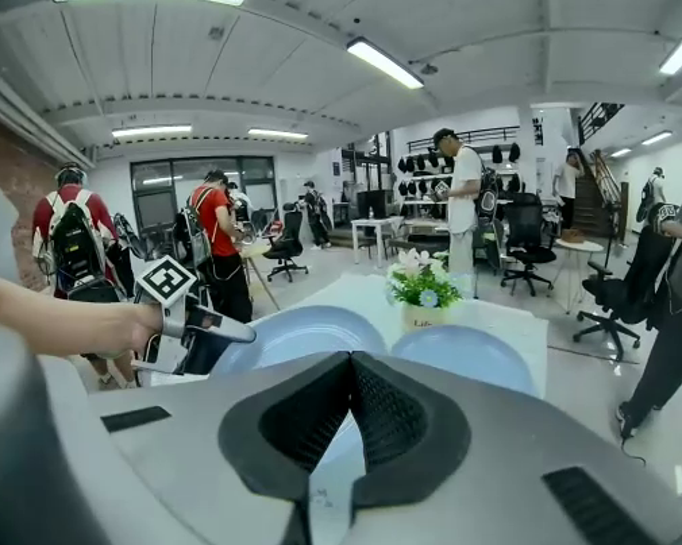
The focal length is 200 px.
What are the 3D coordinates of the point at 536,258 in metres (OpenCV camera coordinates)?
(2.138, -0.106, 1.699)

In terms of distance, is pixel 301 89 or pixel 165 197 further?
pixel 165 197

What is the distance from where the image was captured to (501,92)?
197.9 cm

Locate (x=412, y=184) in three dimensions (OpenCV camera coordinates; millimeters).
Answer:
(1236, -1518, 3199)

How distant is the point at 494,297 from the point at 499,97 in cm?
320.2

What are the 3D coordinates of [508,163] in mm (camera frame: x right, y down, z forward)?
(2341, -1474, 2100)

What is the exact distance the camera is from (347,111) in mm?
3238

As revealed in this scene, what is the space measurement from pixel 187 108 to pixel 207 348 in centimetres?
363.7

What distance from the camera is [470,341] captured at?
0.367m

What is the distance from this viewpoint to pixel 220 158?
421.3cm

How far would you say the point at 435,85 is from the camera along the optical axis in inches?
88.50

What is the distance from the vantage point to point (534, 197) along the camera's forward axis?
1866 mm

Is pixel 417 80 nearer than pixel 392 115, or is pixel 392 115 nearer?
pixel 417 80

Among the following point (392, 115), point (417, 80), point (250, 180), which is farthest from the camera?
point (250, 180)

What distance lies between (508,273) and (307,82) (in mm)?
3877

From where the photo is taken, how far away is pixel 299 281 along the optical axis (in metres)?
3.036

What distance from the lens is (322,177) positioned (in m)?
4.963

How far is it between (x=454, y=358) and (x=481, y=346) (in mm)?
61

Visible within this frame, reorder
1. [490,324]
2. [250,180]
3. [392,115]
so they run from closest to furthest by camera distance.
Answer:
[490,324], [392,115], [250,180]

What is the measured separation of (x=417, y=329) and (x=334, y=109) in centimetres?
422.1

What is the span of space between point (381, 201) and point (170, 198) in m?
4.776

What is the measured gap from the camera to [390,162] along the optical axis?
5158mm

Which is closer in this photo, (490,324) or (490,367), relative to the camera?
(490,367)
